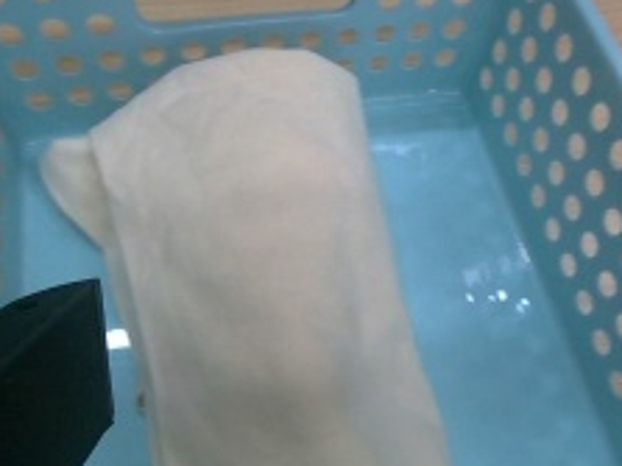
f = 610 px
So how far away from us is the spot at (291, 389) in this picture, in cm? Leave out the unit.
16.3
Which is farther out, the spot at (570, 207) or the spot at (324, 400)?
spot at (570, 207)
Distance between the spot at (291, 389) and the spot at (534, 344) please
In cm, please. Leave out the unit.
10.7
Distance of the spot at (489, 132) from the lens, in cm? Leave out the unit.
26.0
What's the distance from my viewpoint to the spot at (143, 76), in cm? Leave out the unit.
23.8
